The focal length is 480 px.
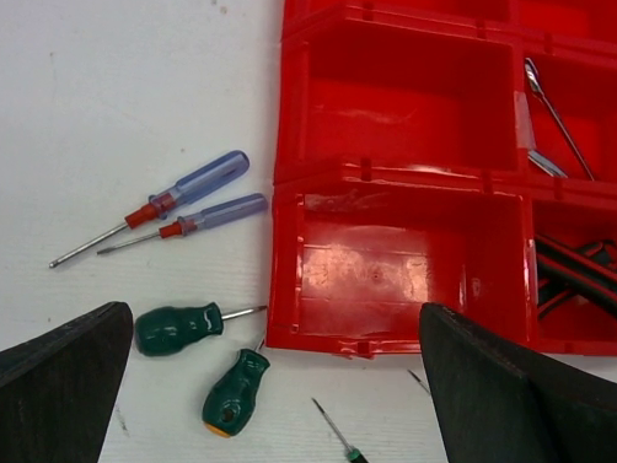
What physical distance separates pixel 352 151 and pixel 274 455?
24.6 cm

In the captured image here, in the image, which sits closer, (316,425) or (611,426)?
(611,426)

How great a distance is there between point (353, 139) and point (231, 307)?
172 mm

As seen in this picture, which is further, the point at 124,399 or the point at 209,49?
the point at 209,49

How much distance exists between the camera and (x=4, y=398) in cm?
8.1

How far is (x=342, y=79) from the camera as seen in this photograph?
41.0 cm

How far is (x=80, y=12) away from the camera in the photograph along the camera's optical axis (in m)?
0.379

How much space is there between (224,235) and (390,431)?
19.8cm

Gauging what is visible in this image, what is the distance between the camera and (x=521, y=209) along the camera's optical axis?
1.119 ft

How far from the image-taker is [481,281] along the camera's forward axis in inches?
14.78

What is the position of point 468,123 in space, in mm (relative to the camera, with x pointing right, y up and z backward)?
(135, 91, -415)

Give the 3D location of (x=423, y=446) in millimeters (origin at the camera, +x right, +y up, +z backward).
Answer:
(90, -168, -367)

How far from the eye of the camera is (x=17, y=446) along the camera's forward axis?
0.279ft

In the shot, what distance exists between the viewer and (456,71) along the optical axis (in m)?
0.398

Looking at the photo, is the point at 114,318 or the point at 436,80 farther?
the point at 436,80

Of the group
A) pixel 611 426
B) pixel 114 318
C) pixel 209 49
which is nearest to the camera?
pixel 611 426

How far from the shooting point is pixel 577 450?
0.221 ft

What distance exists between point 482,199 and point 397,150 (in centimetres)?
9.7

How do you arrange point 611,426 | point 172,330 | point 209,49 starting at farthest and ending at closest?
point 209,49 → point 172,330 → point 611,426

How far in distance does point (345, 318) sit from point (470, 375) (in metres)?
0.266

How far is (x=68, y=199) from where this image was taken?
344 millimetres

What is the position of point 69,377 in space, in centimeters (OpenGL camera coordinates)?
(-5.5, -3.3, -10.6)

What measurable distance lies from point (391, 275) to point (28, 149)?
0.953ft
